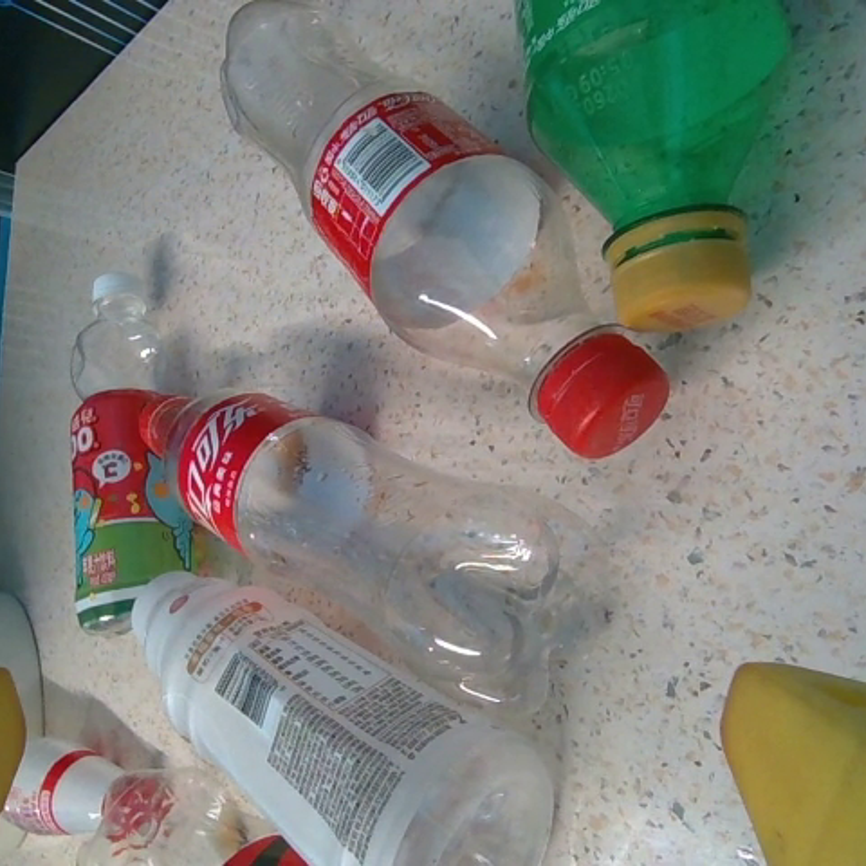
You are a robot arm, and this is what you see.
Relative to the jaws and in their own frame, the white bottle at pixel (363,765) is 1 mm to the left, 92 mm down and 65 mm forward.
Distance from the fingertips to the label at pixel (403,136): 170 mm.
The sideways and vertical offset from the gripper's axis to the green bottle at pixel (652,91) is 64 mm to the right and 73 mm up.
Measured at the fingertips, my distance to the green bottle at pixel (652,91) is 146 mm.
